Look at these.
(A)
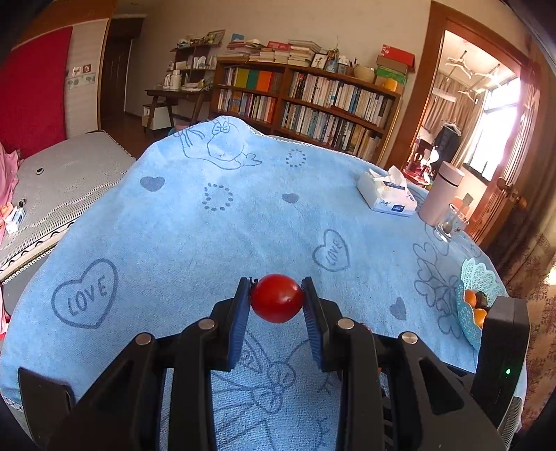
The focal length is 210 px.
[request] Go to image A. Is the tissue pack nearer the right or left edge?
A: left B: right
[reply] B: right
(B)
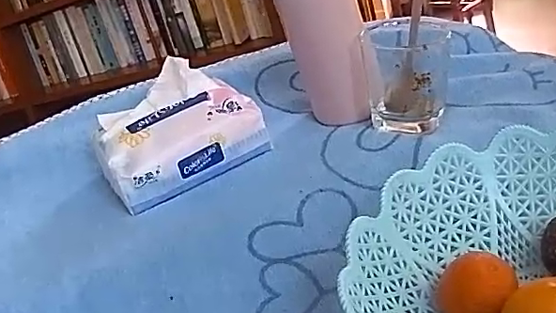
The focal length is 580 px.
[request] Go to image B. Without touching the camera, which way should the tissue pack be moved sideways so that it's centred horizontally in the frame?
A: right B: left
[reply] A: right
